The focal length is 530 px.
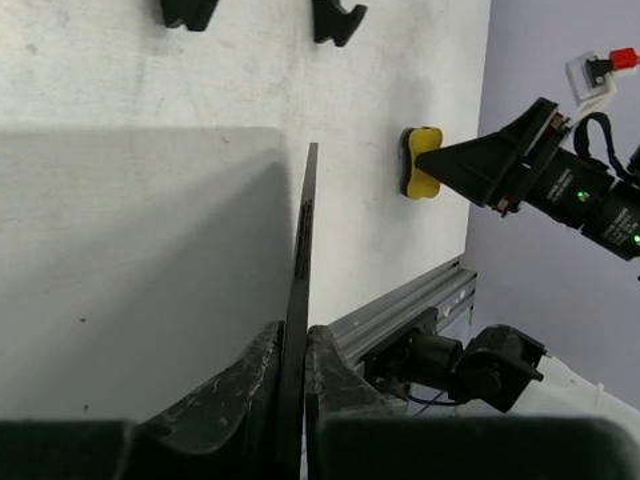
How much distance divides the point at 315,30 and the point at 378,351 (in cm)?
33.1

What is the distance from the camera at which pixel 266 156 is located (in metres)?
0.352

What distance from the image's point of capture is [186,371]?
0.311 metres

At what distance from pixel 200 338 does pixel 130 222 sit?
9.1 cm

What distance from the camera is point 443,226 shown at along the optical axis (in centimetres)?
70.4

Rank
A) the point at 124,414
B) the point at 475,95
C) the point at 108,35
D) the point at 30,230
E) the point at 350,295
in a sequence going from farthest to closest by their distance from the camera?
the point at 475,95 → the point at 350,295 → the point at 124,414 → the point at 108,35 → the point at 30,230

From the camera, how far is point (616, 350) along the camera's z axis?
0.771 meters

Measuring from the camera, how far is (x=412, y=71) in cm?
54.5

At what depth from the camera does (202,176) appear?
30.4cm

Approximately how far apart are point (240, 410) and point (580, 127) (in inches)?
18.49

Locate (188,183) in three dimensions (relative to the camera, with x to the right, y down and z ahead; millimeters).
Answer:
(-73, -31, 295)

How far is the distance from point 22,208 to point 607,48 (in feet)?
2.483

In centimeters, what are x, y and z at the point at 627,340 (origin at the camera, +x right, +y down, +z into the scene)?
(45.5, 14.9, 76.3)

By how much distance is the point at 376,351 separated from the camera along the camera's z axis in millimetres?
562

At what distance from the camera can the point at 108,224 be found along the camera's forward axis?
0.252 metres

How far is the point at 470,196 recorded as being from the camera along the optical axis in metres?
0.484

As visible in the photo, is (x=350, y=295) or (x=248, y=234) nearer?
(x=248, y=234)

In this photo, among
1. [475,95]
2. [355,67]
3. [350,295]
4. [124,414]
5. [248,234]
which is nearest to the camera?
[124,414]

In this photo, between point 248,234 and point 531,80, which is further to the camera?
point 531,80

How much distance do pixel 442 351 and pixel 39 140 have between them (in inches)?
18.91

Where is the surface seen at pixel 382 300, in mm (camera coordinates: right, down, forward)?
(66, 65, 559)

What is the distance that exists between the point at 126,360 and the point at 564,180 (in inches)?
15.01

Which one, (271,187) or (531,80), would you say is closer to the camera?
(271,187)
